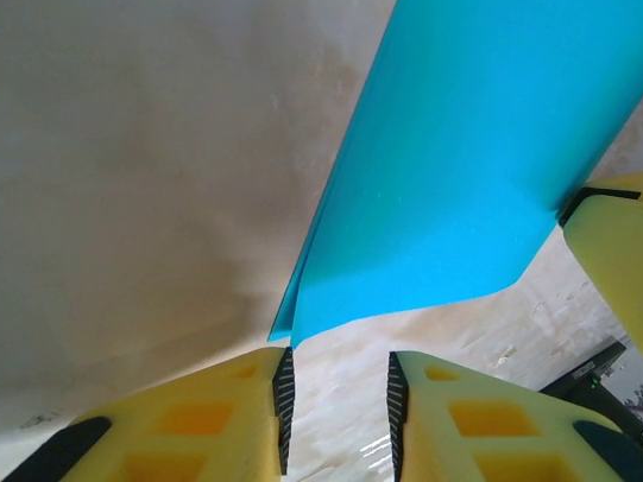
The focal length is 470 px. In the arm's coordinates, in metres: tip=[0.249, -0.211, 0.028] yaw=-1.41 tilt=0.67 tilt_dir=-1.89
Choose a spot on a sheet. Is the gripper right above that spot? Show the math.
Sheet: pixel (512, 126)
Going straight down, the gripper lands at: (299, 314)
Gap right in the image ≈ 0.055 m
Gap up in the image ≈ 0.030 m
Image right, in the arm's axes = (cos(yaw), sin(yaw)) = (cos(-1.41), sin(-1.41)) = (0.160, -0.987)
Image up, in the arm's axes = (-sin(yaw), cos(yaw)) = (0.987, 0.160)
Move = gap right · image right + gap up · image up = 0.055 · (0.160, -0.987) + 0.030 · (0.987, 0.160) = (0.038, -0.049) m
New position = tip + move = (0.249, -0.211) + (0.038, -0.049) = (0.287, -0.260) m
Distance to move = √(0.038² + (-0.049)²) = 0.062 m
Lined up (within 0.02 m)? 0.062 ≥ 0.02, so no
